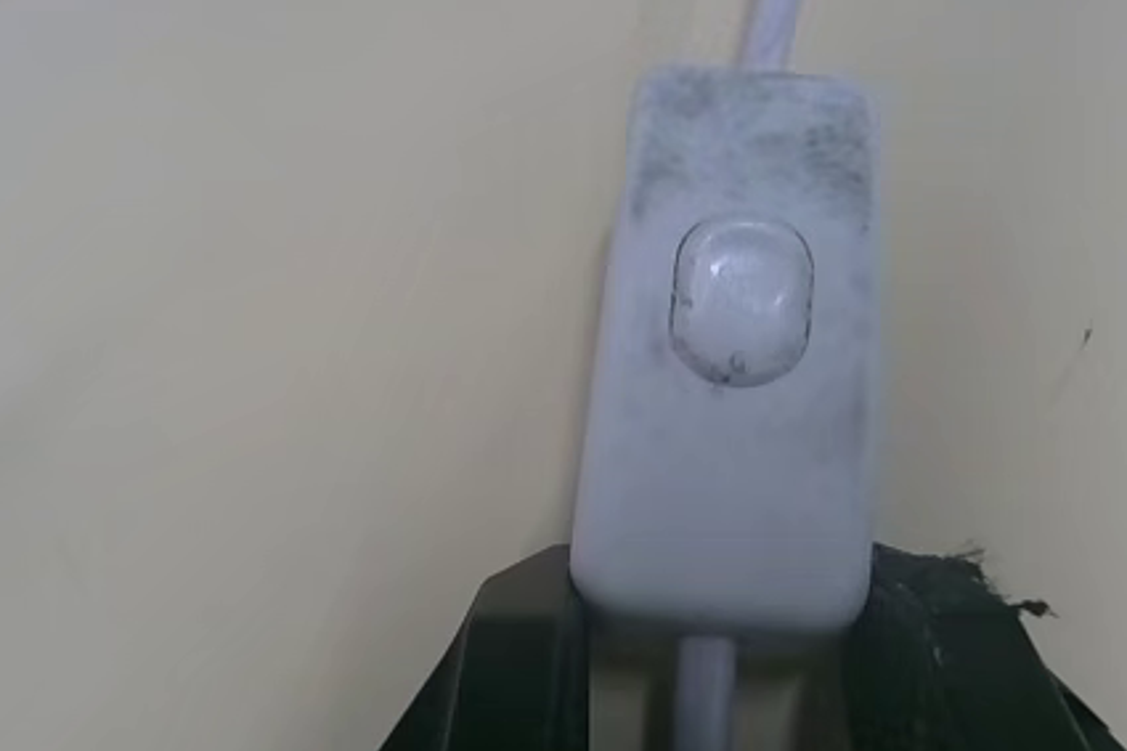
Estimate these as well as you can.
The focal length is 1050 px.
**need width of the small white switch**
Approximately 1.1 cm.

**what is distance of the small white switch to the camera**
Approximately 8.5 cm.

